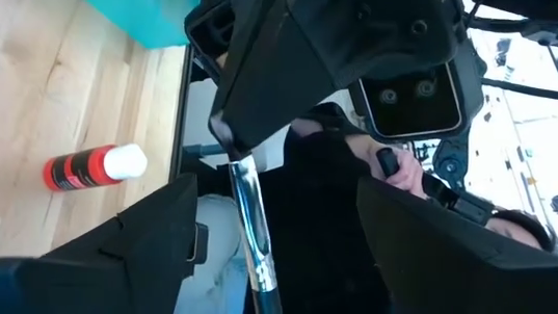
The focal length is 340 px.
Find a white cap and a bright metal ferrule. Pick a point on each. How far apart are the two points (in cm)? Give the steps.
White cap: at (127, 162), depth ≈ 26.6 cm
Bright metal ferrule: at (250, 220), depth ≈ 10.0 cm
Difference in the image plane ≈ 9.6 cm
Depth difference = 26.6 - 10.0 = 16.6 cm
Straight-line distance = √(difference in the image plane² + depth difference²) = √(9.6² + 16.6²) = 19.2 cm
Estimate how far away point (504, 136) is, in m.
2.965
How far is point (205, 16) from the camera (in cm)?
17.6
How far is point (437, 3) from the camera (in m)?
0.103
